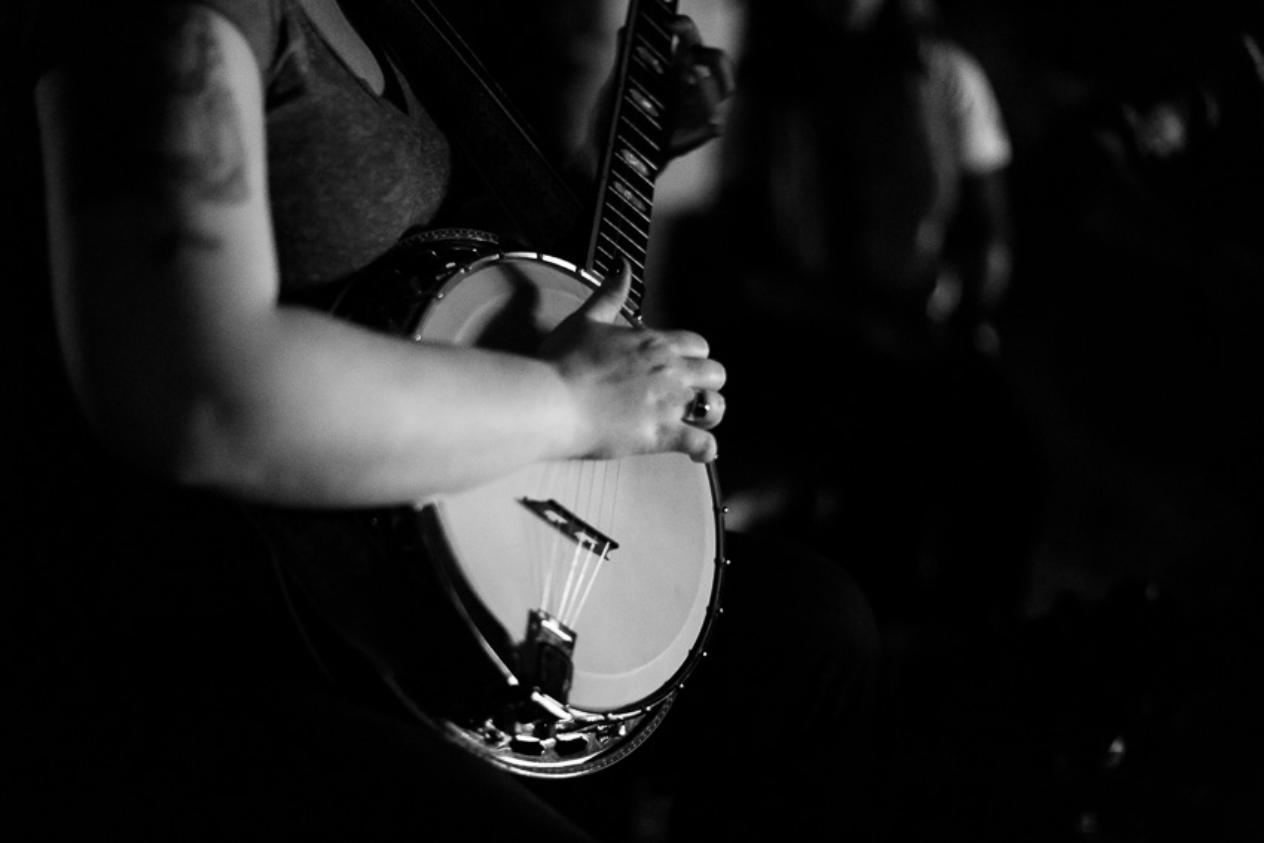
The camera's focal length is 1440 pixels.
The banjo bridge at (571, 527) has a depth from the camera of 85.1 cm.
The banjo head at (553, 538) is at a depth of 83.7 cm.
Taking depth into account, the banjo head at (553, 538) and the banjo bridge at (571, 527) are 1.8 cm apart.
